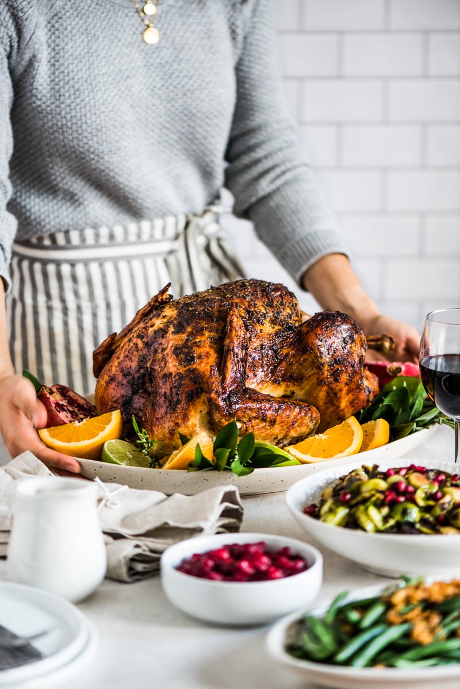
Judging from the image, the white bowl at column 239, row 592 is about thirteen centimetres long.
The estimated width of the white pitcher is eight centimetres.
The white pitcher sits ninety-nine centimetres from the camera.
